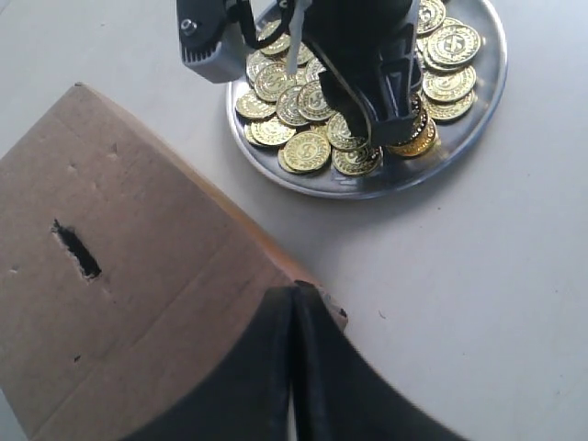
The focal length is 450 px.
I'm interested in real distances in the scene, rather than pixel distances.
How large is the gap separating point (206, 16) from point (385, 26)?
0.086 m

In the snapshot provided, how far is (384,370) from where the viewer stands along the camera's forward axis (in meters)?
0.266

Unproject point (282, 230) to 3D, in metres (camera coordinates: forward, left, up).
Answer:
(0.319, 0.007, -0.021)

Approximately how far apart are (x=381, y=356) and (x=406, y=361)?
0.047 feet

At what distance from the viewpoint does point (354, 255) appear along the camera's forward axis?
29.7 cm

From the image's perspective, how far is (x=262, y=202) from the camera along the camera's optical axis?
1.090ft

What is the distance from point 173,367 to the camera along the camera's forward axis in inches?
7.65

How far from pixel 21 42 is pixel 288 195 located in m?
0.375

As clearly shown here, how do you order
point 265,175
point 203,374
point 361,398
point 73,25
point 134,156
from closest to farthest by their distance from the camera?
point 361,398, point 203,374, point 134,156, point 265,175, point 73,25

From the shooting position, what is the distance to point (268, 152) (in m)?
0.339

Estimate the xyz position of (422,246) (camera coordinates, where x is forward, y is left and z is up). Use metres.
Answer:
(0.286, -0.082, -0.029)

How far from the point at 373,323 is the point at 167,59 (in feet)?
0.977

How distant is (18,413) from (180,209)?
11.8cm

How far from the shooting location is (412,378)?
0.260 m

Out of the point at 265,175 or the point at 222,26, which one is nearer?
the point at 222,26

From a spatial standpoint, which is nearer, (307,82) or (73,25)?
(307,82)

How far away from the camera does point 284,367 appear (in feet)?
0.260

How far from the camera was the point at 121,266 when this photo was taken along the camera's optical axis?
0.220 meters

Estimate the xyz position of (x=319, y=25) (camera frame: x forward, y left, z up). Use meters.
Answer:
(0.226, -0.013, 0.087)

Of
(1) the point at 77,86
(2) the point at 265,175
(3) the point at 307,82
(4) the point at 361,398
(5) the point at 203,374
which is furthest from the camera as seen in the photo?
(3) the point at 307,82

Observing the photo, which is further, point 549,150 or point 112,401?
point 549,150

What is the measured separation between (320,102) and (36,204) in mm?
199

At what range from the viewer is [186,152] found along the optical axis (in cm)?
37.1
